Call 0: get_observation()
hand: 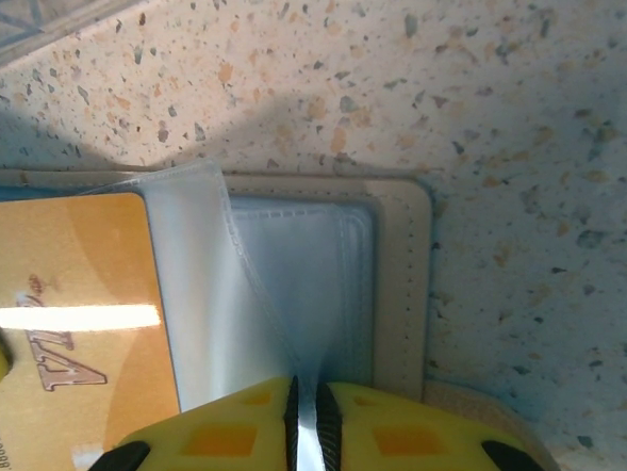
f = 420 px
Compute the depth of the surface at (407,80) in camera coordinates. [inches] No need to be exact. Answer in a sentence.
It's 3 inches away.
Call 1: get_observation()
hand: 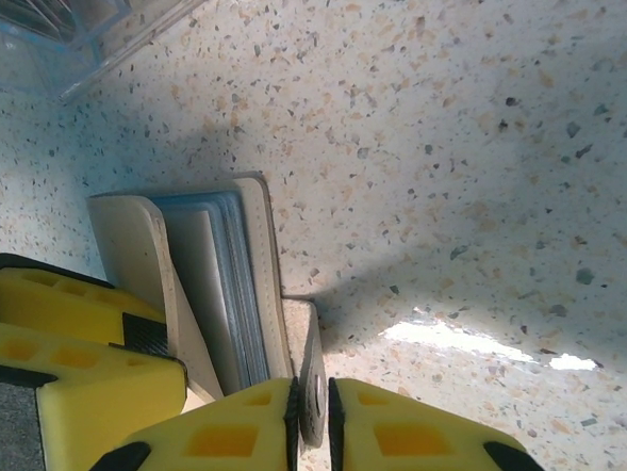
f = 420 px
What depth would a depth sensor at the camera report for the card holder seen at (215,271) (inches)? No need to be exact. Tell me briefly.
Somewhere near 5 inches.
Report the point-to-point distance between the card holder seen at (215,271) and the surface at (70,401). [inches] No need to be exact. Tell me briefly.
About 2 inches, straight-line.
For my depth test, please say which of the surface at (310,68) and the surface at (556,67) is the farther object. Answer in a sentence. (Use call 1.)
The surface at (310,68) is the farther one.
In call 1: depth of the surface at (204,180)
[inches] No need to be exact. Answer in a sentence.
The camera is 6 inches from the surface at (204,180).
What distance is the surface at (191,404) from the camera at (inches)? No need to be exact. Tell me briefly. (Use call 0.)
Somewhere near 4 inches.
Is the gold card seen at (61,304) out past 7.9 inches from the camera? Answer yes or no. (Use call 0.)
No
